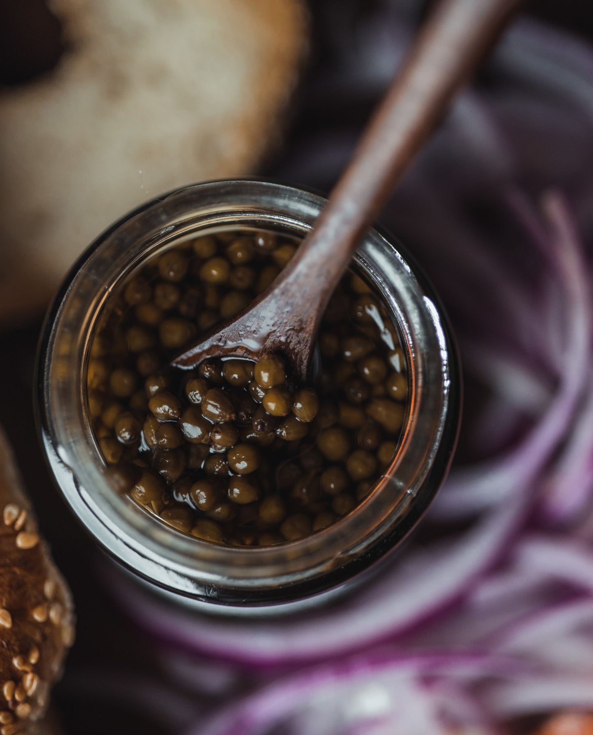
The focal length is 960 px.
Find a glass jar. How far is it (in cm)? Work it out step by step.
Position in the image: (223, 562)
Opposite edges: (96, 242), (376, 568)
Span in pixels = sqrt((376 - 96)**2 + (568 - 242)**2) = 430 px
True span ~ 6.5 cm
Depth = focal length * true span / span in pixels = 960 * 6.5 / 430 = 14.5 cm
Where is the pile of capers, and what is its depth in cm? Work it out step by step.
Position in the image: (242, 407)
Opposite edges: (101, 323), (381, 473)
Span in pixels = sqrt((381 - 101)**2 + (473 - 323)**2) = 318 px
True span ~ 5.0 cm
Depth = focal length * true span / span in pixels = 960 * 5.0 / 318 = 15.1 cm
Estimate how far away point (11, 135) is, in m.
0.18
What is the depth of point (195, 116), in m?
0.18
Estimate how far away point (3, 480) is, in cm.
16.2
